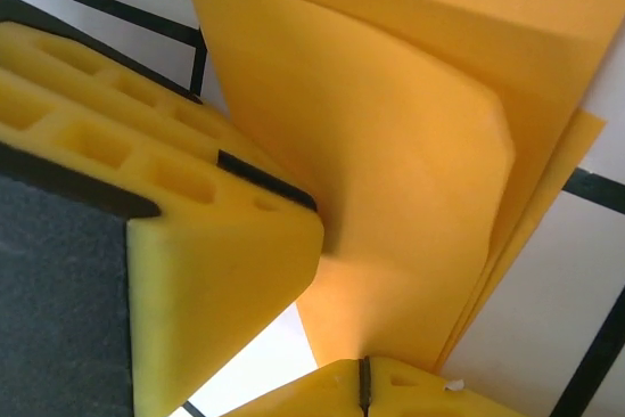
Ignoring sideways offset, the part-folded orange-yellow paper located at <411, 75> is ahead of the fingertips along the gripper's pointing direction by 1.0 centimeters.
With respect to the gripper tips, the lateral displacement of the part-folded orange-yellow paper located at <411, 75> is 0.7 centimeters to the right.
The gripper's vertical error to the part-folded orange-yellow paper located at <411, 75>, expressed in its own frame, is 6.0 centimeters up.
